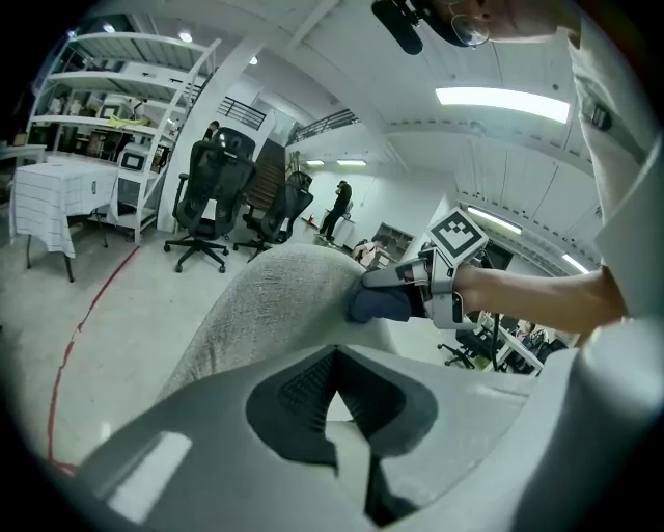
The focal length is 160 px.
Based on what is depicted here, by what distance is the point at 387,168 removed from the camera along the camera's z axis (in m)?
3.485

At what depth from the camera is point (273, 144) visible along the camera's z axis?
17.355 feet

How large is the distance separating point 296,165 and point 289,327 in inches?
236.86

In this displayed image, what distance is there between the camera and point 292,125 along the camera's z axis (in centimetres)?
564.5

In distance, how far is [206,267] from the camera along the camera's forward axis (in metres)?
1.201

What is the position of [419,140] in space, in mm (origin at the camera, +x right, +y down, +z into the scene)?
(1503, -2228, 2084)

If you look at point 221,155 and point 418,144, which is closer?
point 221,155

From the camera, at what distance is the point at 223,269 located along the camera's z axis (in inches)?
50.01

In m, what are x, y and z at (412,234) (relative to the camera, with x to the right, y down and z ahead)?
(1.564, -0.677, 2.884)

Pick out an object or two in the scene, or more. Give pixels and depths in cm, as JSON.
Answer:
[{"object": "backrest", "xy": [271, 302], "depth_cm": 19.9}]

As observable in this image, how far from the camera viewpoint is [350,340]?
0.993 ft

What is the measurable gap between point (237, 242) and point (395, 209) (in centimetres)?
310.4

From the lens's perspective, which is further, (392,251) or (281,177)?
(281,177)

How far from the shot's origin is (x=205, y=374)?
0.127 metres

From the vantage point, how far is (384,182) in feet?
11.510

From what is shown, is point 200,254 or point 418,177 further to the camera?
point 418,177

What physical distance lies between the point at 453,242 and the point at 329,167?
611.3 centimetres

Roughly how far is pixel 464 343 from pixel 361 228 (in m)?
3.112
